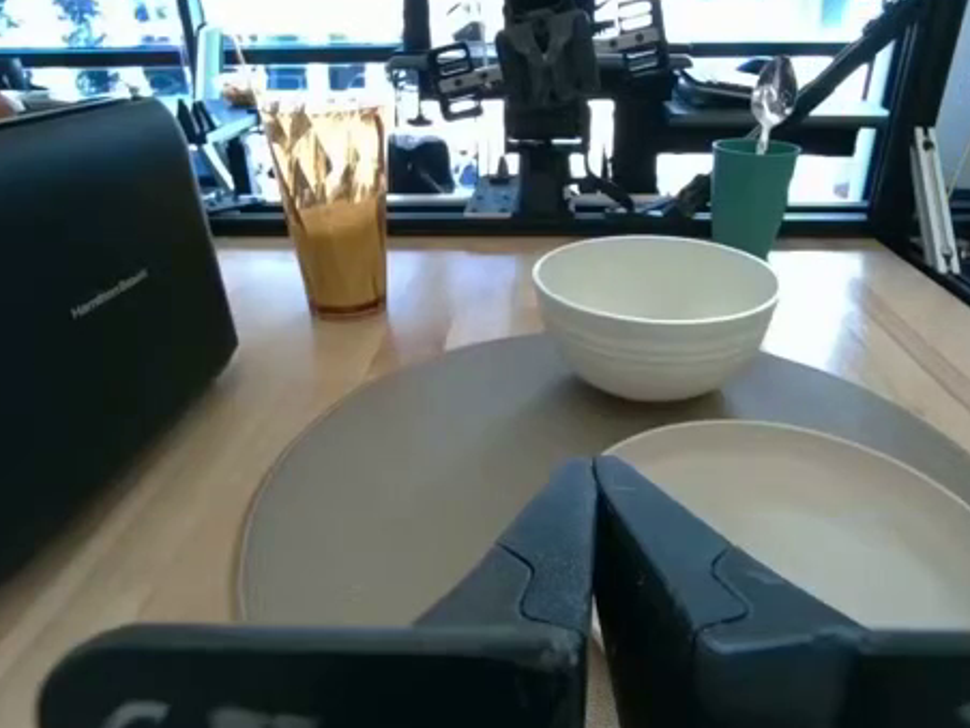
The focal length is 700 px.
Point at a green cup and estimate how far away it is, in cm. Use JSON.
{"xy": [752, 179], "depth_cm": 64.7}
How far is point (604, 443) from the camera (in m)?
0.409
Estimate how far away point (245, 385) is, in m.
0.470
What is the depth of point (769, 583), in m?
0.066
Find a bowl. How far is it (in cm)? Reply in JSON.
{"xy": [655, 301], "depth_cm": 50.5}
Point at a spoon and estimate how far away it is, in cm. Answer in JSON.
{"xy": [775, 93], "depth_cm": 67.4}
